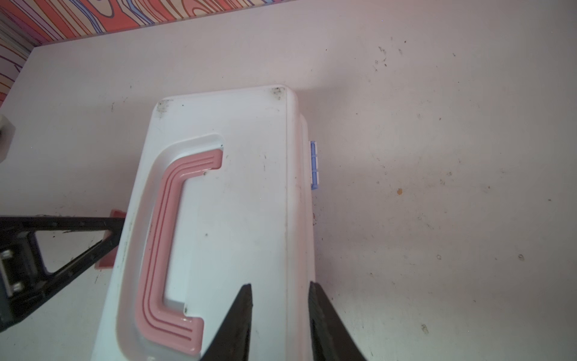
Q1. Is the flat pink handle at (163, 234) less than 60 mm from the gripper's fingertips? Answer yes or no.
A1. No

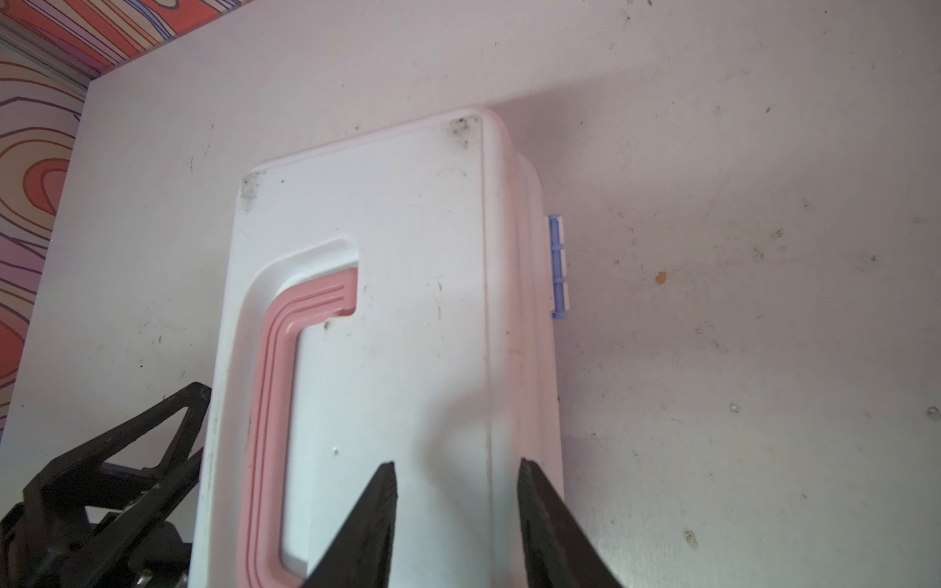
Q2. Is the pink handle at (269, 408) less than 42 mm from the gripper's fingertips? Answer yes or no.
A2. No

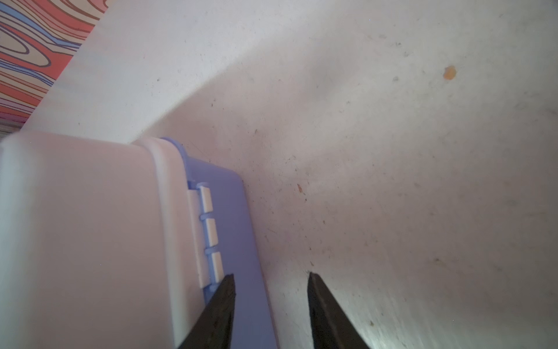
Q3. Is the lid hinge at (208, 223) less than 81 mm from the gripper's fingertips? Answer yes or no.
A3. Yes

